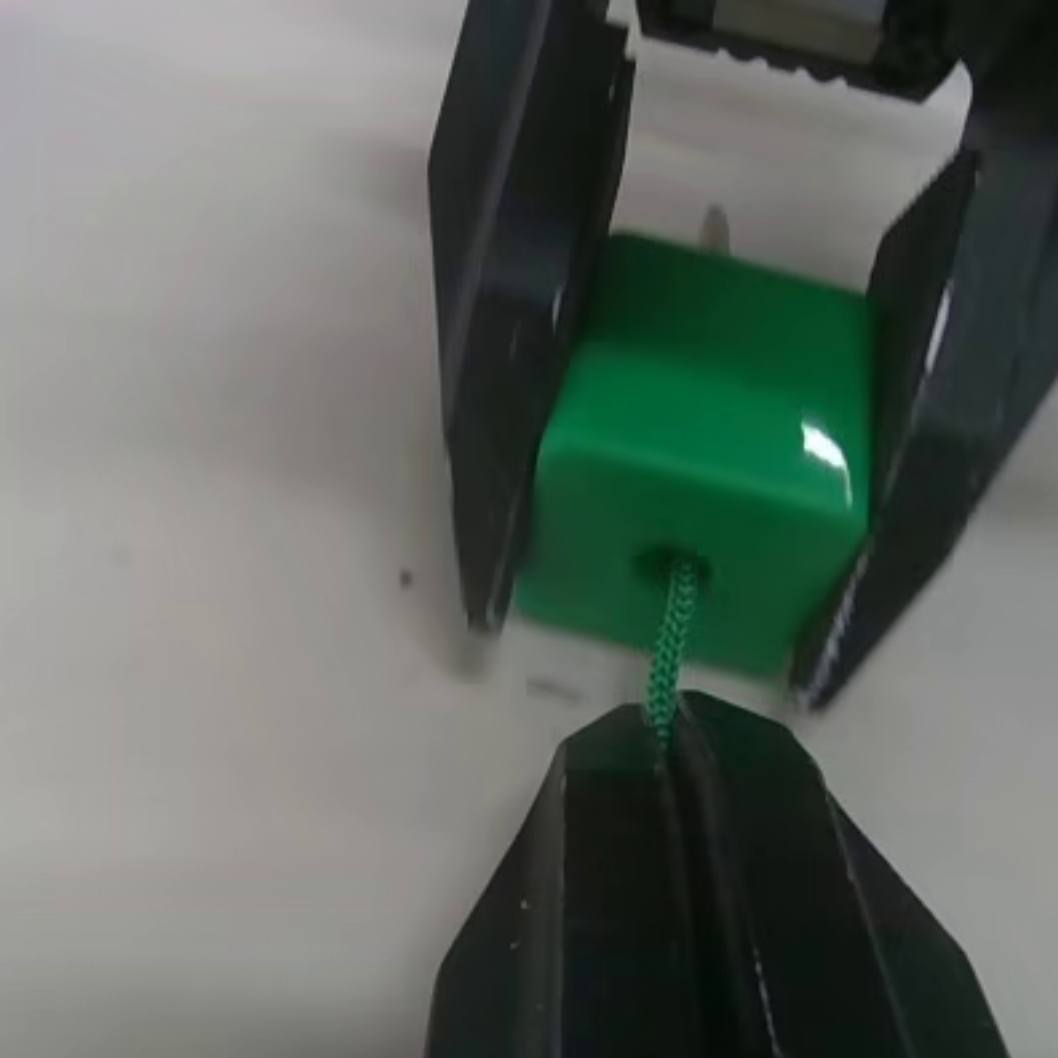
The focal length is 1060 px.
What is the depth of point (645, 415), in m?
0.09
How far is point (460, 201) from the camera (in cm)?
9.2
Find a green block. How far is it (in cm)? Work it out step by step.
Pixel: (709, 434)
Edge pixels: (553, 419), (867, 498)
Size in the image = √((867 − 553)² + (498 − 419)²) = 324 px
Physical size ≈ 2.8 cm
Distance from the camera = focal length × physical size / size in the image = 1060 × 2.8 / 324 = 9.2 cm
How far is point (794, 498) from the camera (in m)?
0.09
